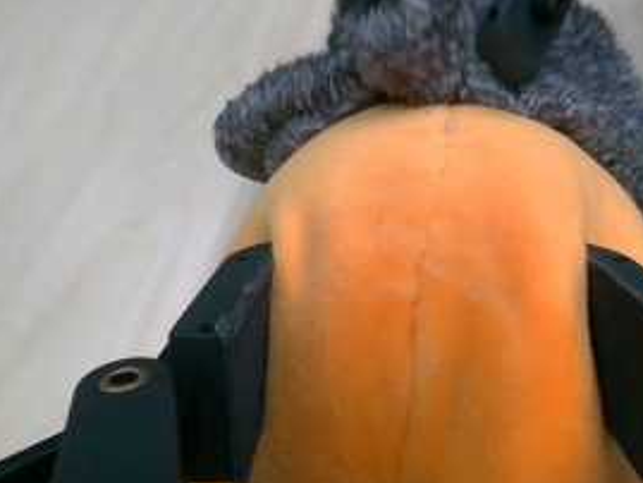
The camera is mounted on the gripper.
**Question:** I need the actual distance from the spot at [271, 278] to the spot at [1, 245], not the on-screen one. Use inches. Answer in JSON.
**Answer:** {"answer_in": 8.0}

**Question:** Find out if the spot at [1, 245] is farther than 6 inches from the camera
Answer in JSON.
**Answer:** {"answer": true}

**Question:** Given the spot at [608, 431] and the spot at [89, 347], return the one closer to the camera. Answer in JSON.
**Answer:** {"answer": "spot at [608, 431]"}

